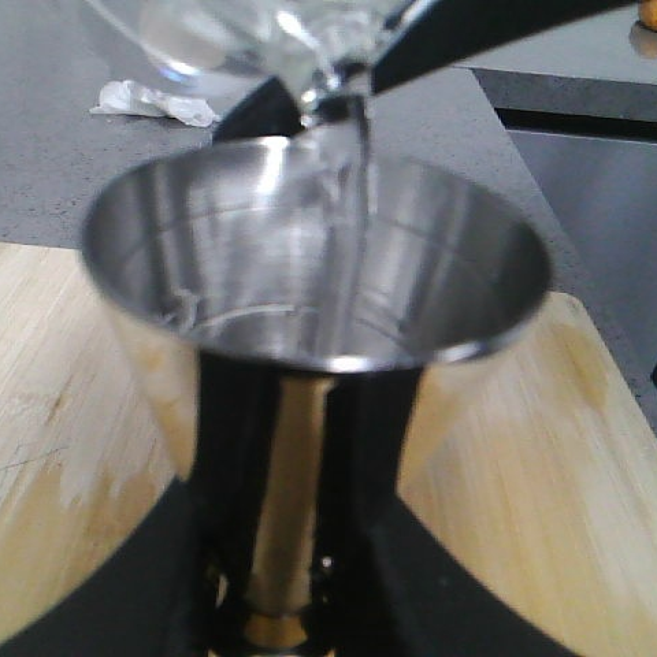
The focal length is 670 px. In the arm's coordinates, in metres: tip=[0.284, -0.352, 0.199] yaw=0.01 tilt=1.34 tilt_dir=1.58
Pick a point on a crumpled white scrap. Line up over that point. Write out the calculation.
Crumpled white scrap: pixel (149, 100)
Spot straight below the gripper: (277, 492)
Offset right in the image ≈ -0.090 m
Offset up in the image ≈ 0.412 m
Image right, in the arm's axes = (cos(yaw), sin(yaw)) = (cos(0.01), sin(0.01)) = (1.000, 0.010)
Image up, in the arm's axes = (-sin(yaw), cos(yaw)) = (-0.010, 1.000)
Move = offset right × image right + offset up × image up = -0.090 × (1.000, 0.010) + 0.412 × (-0.010, 1.000) = (-0.094, 0.411) m
New position = tip + move = (0.284, -0.352) + (-0.094, 0.411) = (0.190, 0.059) m
Distance to move = √((-0.094)² + 0.411²) = 0.422 m
Lined up before the move (within 0.02 m)? 0.422 ≥ 0.02, so no
